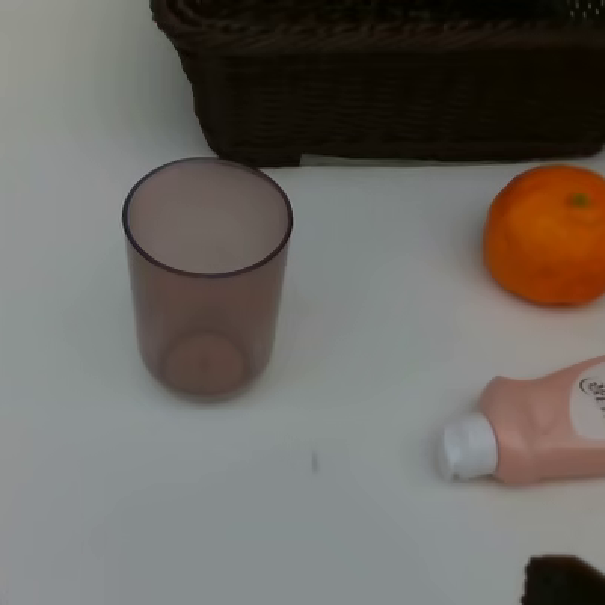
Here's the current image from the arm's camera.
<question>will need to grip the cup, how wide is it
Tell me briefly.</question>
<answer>The cup is roughly 6.4 centimetres across.</answer>
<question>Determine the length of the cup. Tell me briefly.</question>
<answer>In real life, the cup is about 11.2 centimetres long.</answer>
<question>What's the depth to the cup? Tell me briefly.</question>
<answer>The camera sees the cup at a depth of 35.7 centimetres.</answer>
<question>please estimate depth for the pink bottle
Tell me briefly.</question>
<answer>The range from the camera to the pink bottle is 39.9 centimetres.</answer>
